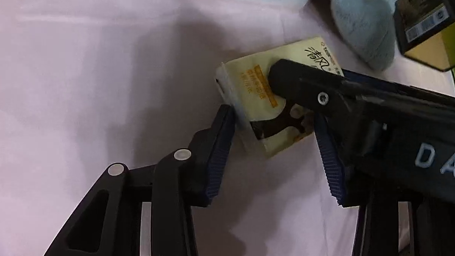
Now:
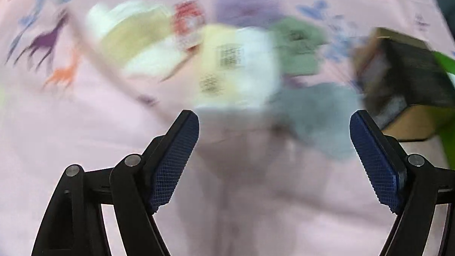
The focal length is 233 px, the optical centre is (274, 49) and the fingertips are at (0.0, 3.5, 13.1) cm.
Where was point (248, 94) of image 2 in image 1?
out of view
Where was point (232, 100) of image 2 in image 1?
out of view
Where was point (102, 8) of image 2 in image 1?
out of view
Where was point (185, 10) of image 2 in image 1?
out of view
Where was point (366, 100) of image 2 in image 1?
[396, 8]
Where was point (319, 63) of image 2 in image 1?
out of view
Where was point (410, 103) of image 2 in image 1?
[453, 15]
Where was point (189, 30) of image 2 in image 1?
out of view
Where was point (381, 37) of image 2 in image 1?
out of view
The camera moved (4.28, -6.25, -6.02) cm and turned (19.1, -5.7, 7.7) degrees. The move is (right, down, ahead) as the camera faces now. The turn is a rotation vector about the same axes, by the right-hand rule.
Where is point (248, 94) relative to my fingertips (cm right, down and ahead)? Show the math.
Match in image 1: out of view, so can't triangulate
Depth ≈ 22.2 cm
Right of the camera = (x − centre x) × depth ÷ focal length = (248 − 274) × 22.2 ÷ 233 = -2.5 cm
Down from the camera = (y − centre y) × depth ÷ focal length = (94 − 49) × 22.2 ÷ 233 = 4.3 cm
Offset = (right, down, depth) − fingertips = (-2.5, 4.3, 22.2) − (0.0, 3.5, 13.1) = (-2.5, 0.8, 9.1) cm
Between the fingers? no
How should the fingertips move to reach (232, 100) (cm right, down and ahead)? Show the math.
Match in image 1: out of view, so can't triangulate
Depth ≈ 21.4 cm
Right of the camera = (x − centre x) × depth ÷ focal length = (232 − 274) × 21.4 ÷ 233 = -3.9 cm
Down from the camera = (y − centre y) × depth ÷ focal length = (100 − 49) × 21.4 ÷ 233 = 4.7 cm
Offset = (right, down, depth) − fingertips = (-3.9, 4.7, 21.4) − (0.0, 3.5, 13.1) = (-3.9, 1.2, 8.3) cm
Between the fingers? no
